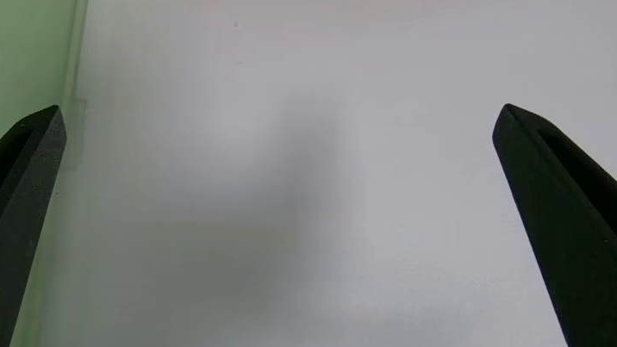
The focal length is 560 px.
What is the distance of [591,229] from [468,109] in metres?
0.169

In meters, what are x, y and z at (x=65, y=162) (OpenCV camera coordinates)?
(-0.100, -0.004, 0.220)

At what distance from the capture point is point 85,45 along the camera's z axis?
23.3 cm

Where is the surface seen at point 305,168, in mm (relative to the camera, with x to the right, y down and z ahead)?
(-2, -2, 236)

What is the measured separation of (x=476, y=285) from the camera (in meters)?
0.235

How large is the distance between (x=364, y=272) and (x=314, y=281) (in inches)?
0.82

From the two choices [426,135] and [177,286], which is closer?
[177,286]

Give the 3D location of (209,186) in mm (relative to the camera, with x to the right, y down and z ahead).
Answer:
(-41, 5, 227)

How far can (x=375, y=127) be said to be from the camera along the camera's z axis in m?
0.245

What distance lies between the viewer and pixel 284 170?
23.4 centimetres

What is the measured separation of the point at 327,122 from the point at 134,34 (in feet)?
0.306

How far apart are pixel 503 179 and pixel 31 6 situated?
218mm

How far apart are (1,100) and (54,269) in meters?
0.076

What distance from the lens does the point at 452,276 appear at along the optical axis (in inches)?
9.24

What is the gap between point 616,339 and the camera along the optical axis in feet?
0.280

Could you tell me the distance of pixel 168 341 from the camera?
0.210 m

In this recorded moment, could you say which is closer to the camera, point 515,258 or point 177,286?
point 177,286

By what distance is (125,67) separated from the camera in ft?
0.766

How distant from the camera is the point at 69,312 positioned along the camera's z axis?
20.6 cm

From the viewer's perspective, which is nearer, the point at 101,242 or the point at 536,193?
the point at 536,193

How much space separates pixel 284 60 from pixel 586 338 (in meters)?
0.179

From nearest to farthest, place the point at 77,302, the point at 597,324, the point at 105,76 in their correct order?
the point at 597,324 < the point at 77,302 < the point at 105,76

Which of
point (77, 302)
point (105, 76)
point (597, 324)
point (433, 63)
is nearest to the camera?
point (597, 324)
